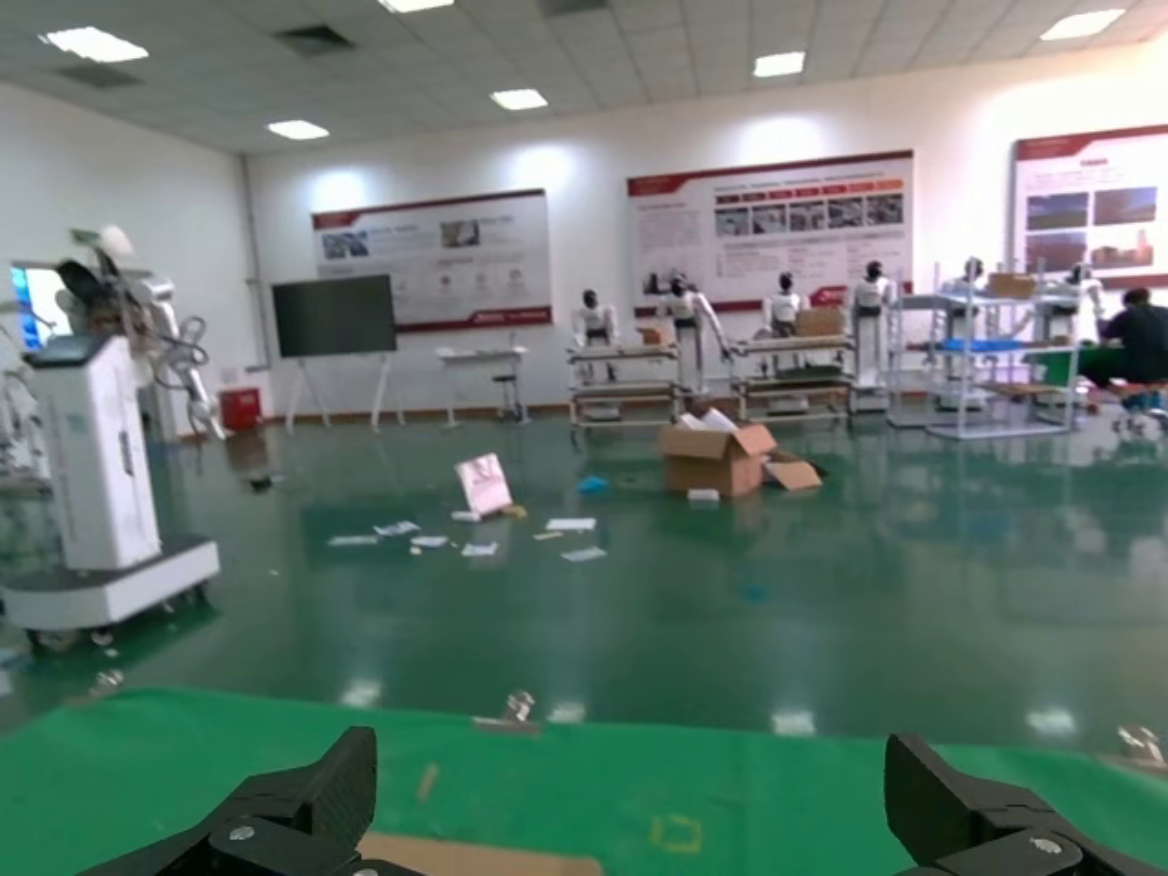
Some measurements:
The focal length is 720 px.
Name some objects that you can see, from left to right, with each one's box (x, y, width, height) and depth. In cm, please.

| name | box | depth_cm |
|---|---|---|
| white wheeled robot | [0, 230, 224, 418] | 275.6 |
| black television screen | [272, 276, 124, 82] | 780.9 |
| wall poster board | [312, 190, 239, 142] | 776.0 |
| wall poster board | [628, 151, 284, 159] | 734.7 |
| brown cardboard piece | [659, 425, 118, 71] | 419.5 |
| brown cardboard piece | [796, 307, 49, 31] | 653.1 |
| wall poster board | [1011, 126, 157, 162] | 650.2 |

